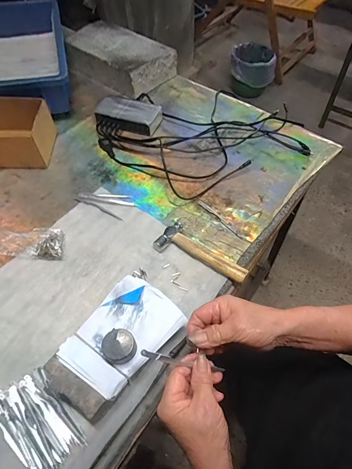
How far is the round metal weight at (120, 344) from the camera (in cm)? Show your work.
Edge pixels: (118, 328), (118, 365)
Real size: about 4.4 cm
Size in the image = 365 - 328 = 37 px
Focal length: about 310 px
Distance from the camera = focal length * real size / size in the image = 310 * 4.4 / 37 = 36.9 cm
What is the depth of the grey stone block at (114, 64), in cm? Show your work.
Edge pixels: (66, 35), (169, 79)
Real size: about 28.0 cm
Size in the image = sqrt((169 - 66)^2 + (79 - 35)^2) = 112 px
Distance from the camera = focal length * real size / size in the image = 310 * 28.0 / 112 = 77.5 cm
